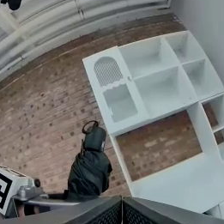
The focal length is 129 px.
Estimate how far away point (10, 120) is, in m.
1.28
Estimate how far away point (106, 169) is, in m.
0.23
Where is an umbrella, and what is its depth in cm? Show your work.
Pixel: (89, 165)
Edge pixels: (75, 158), (111, 168)
Size in pixels = √((111 − 75)² + (168 − 158)²) = 37 px
Real size ≈ 6.9 cm
Distance = focal length × real size / size in pixels = 129 × 6.9 / 37 = 24.1 cm
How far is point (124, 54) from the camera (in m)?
1.04
